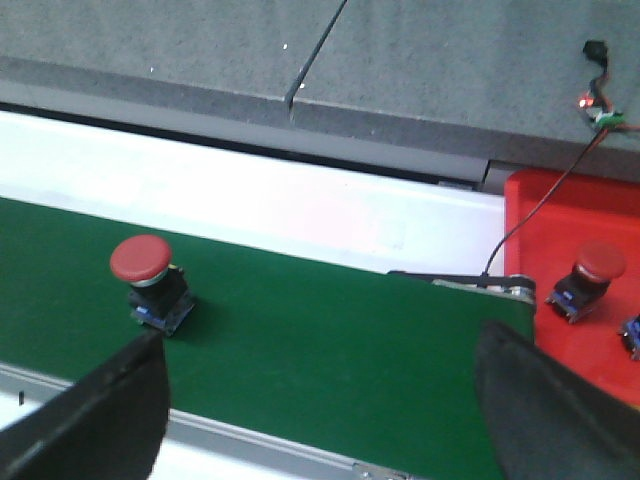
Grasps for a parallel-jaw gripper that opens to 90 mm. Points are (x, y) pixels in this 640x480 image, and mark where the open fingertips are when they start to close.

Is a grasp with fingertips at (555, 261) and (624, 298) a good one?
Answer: Yes

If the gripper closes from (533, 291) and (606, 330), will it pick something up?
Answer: No

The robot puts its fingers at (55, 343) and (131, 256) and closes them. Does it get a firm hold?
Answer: No

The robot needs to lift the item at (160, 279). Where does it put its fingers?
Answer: [[107, 299], [193, 263]]

